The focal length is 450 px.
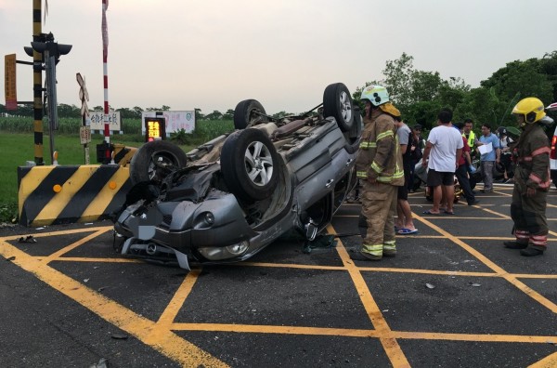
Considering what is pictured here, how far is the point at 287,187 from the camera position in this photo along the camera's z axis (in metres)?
4.86

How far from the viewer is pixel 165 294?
3912 mm

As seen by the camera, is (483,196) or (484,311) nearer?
(484,311)

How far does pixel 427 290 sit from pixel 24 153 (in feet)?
52.2

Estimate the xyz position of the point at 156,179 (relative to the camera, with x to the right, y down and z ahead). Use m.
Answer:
(-1.43, -0.05, 5.23)

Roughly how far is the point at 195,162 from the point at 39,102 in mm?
3192

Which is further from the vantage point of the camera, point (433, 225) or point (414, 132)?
point (414, 132)

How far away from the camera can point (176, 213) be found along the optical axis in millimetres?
4273

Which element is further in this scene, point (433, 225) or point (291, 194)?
point (433, 225)

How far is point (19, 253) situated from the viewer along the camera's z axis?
5039mm

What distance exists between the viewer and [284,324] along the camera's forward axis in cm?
332

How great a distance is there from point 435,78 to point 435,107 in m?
7.61

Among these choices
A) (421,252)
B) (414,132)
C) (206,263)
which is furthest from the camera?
(414,132)

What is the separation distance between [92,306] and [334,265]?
238 centimetres

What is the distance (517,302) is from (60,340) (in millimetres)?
3578

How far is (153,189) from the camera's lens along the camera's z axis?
188 inches

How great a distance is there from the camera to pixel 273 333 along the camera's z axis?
10.5 feet

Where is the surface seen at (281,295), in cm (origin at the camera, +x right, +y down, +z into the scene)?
(3, 97, 388)

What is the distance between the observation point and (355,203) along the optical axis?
872 cm

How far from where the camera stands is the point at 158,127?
8172 millimetres

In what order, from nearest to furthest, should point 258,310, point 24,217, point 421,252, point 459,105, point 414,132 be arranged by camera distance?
point 258,310, point 421,252, point 24,217, point 414,132, point 459,105

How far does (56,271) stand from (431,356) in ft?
11.7

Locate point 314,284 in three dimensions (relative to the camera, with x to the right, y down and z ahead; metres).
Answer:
(0.33, 0.94, 4.14)
